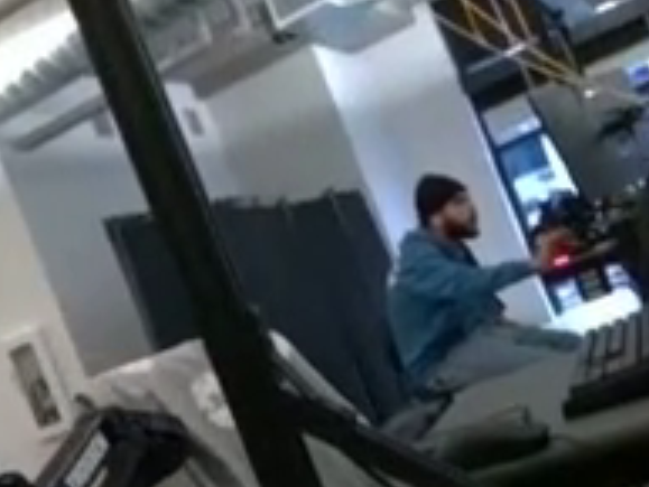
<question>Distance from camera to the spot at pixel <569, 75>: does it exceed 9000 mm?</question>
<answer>no</answer>
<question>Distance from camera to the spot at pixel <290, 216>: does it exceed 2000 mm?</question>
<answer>yes</answer>
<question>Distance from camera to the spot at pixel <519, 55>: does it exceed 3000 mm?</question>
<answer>yes</answer>
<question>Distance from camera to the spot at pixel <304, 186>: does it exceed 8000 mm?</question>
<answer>no</answer>
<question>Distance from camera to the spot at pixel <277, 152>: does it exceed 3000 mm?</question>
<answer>yes</answer>
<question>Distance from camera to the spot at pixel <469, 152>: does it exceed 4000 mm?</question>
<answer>yes</answer>
